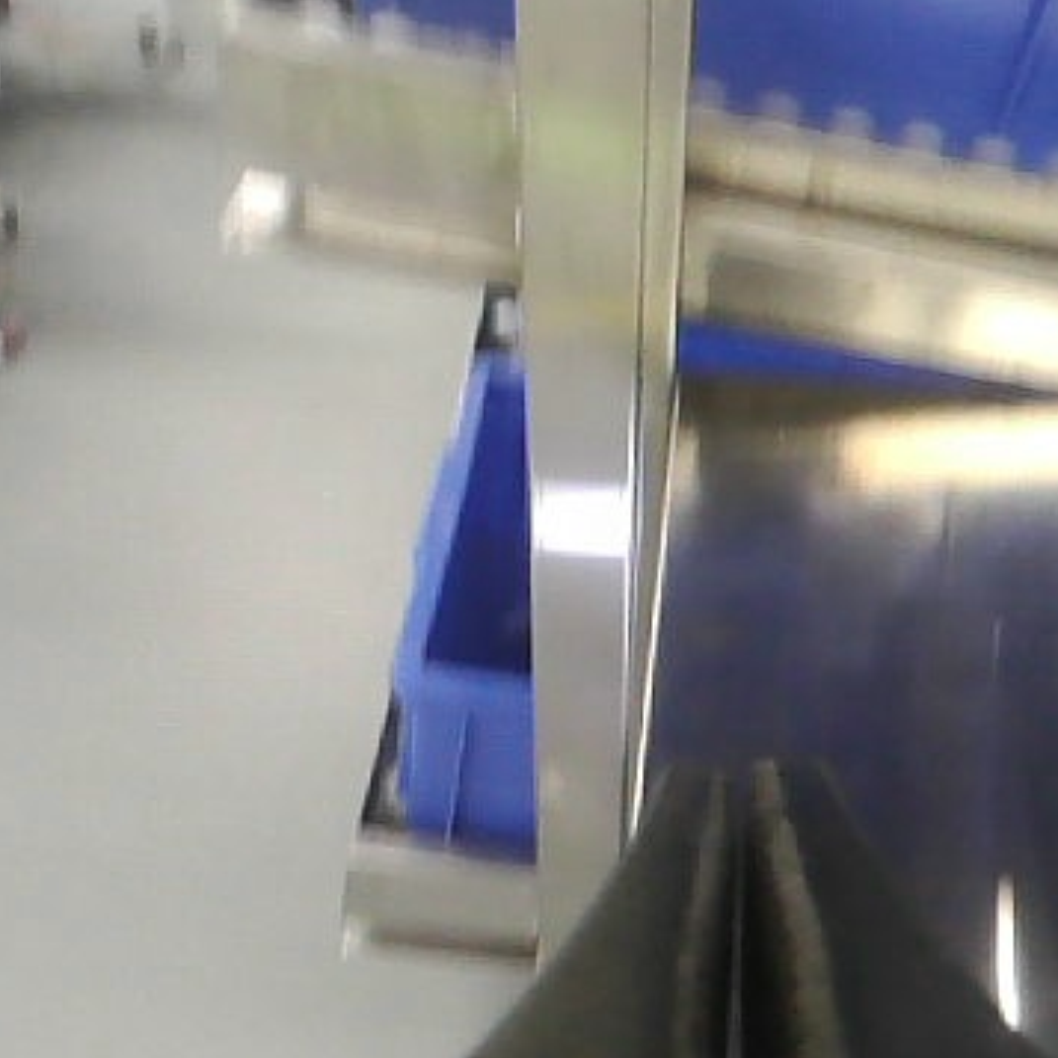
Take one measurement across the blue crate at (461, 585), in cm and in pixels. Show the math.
Real span ≈ 28.9 cm
Edge pixels: (459, 431), (467, 846)
Span in pixels = √((467 - 459)² + (846 - 431)²) = 415 px
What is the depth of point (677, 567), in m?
0.536
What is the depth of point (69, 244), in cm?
215.0
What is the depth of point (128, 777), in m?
1.424
